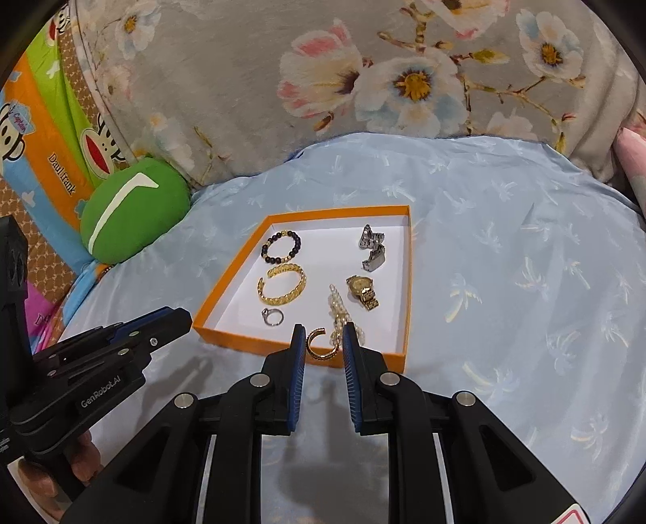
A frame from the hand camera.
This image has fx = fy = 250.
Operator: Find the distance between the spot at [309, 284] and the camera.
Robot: About 0.279 metres
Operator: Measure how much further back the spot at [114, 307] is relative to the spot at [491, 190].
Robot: About 0.049 metres
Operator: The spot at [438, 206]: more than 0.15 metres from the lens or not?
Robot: Yes
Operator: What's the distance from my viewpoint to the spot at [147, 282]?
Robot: About 0.381 metres
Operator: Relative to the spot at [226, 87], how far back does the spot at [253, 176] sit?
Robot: About 0.186 metres
